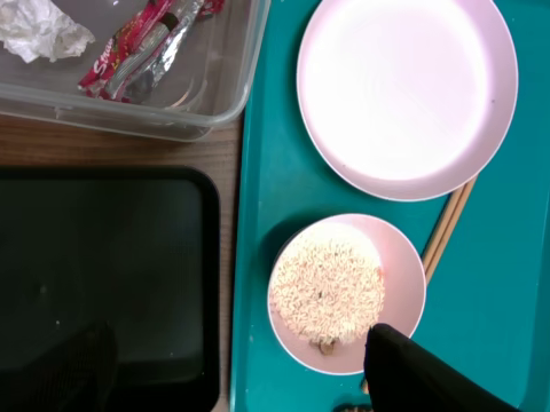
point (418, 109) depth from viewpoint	32.5 centimetres
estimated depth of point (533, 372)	37.1 centimetres
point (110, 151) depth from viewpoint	27.2 centimetres
